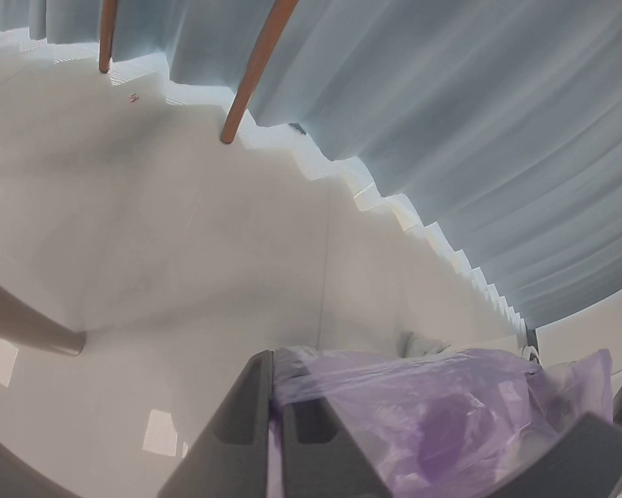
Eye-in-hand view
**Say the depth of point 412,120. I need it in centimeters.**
45.9 centimeters

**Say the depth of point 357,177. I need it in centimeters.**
59.7 centimeters

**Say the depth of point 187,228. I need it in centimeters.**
30.6 centimeters

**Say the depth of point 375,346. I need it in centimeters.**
45.0 centimeters

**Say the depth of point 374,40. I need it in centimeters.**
30.7 centimeters

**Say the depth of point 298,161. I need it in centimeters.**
54.0 centimeters

